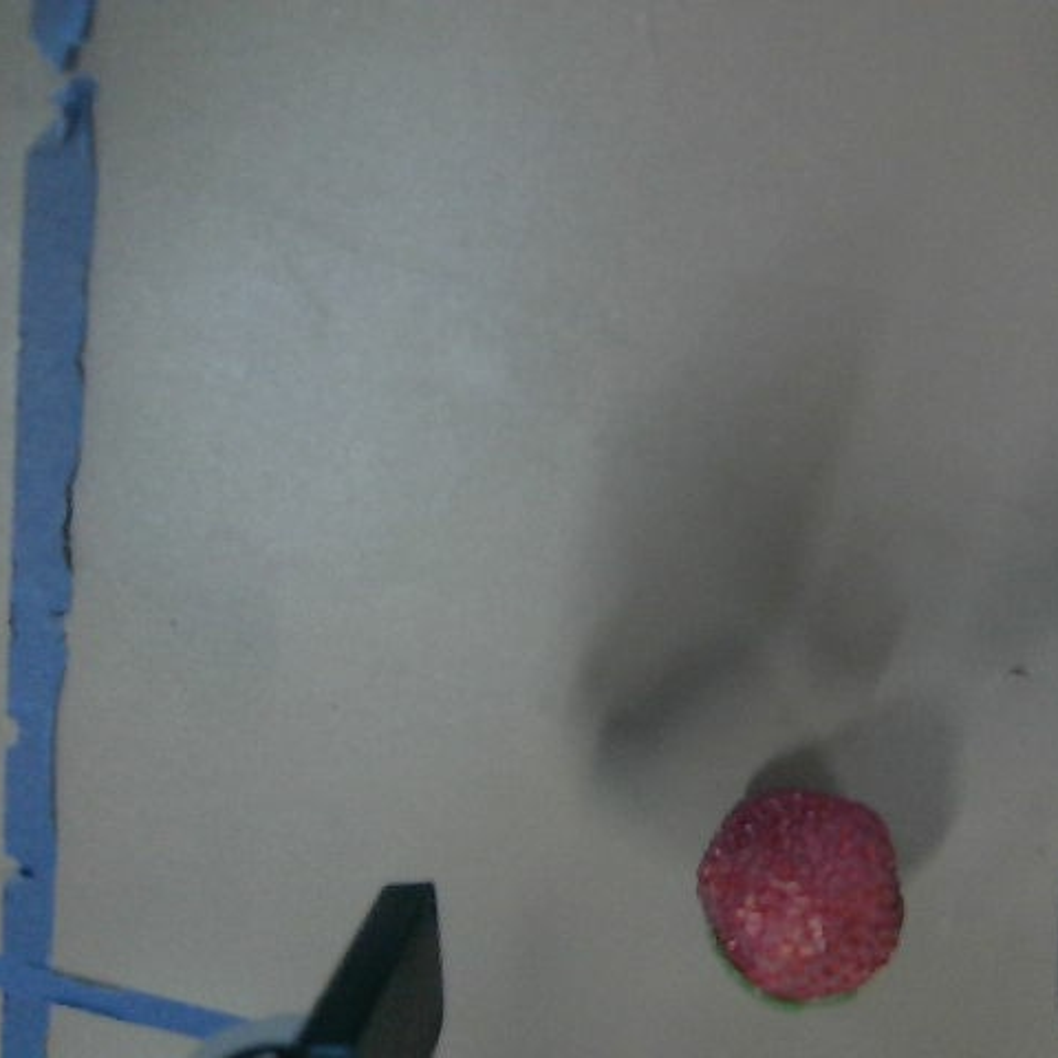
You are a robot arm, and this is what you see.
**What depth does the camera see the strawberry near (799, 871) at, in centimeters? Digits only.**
15.0

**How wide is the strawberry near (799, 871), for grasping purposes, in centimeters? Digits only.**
3.0

